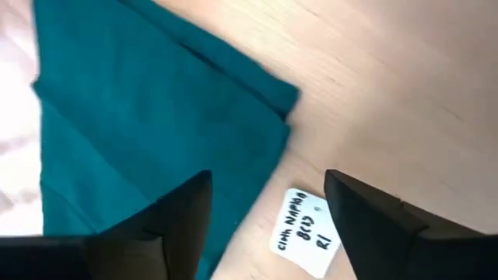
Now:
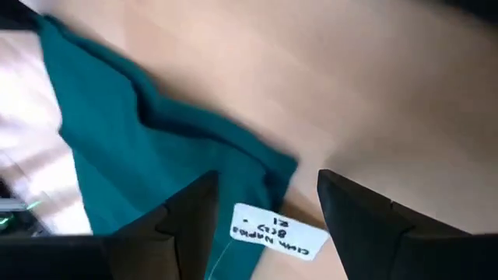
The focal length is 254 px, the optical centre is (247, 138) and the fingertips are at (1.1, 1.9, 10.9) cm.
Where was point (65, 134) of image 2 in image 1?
[40, 87]
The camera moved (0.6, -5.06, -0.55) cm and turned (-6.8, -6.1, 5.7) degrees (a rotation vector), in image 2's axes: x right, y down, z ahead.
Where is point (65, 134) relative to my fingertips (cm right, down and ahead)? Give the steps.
Match in image 1: (40, 87)
Lens distortion: small
Corrected for the turn = (40, 87) rotated by (6.8, 6.1, -5.7) degrees = (72, 79)
Disparity in y = 79 - 134 = -55 px
Pixels from centre = 79 - 138 = -59 px
Depth = (focal length * move down - pixels from centre * move ahead) / disparity = (254 * (-5.06) - (-59) * (-0.55)) / (-55) = (-1285.24 - 32.45) / (-55) = -1317.69 / (-55) = 24.0 cm
Right of the camera ≈ -17.4 cm
Down from the camera ≈ -0.4 cm
Offset = (right, down, depth) - fingertips = (-17.4, -0.4, 24.0) - (1.1, 1.9, 10.9) = (-18.5, -2.3, 13.1) cm
Is that point where the fingertips would close? no
